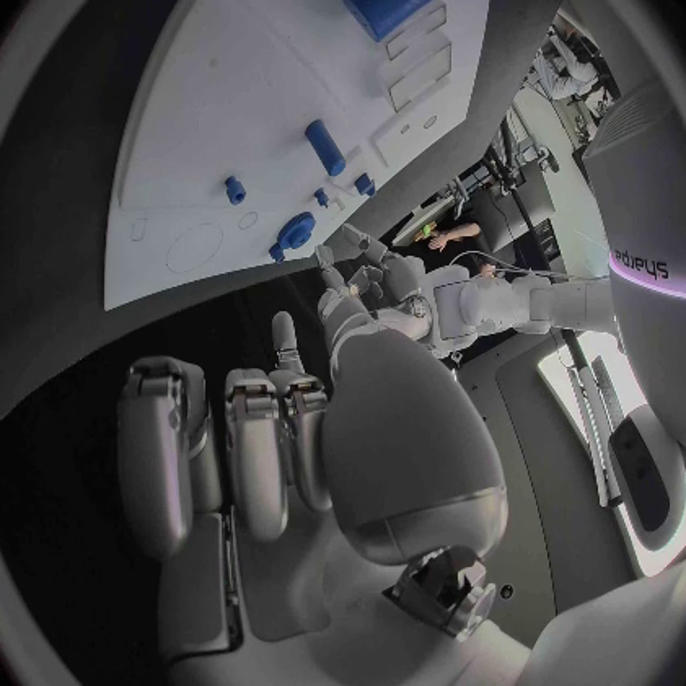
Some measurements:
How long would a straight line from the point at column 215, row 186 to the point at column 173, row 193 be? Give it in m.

around 0.032 m

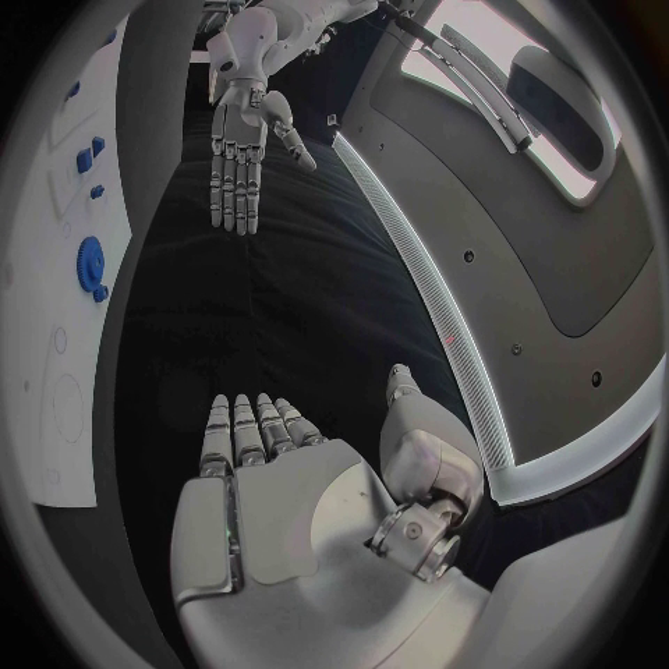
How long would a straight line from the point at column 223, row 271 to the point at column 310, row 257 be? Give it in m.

around 0.448 m

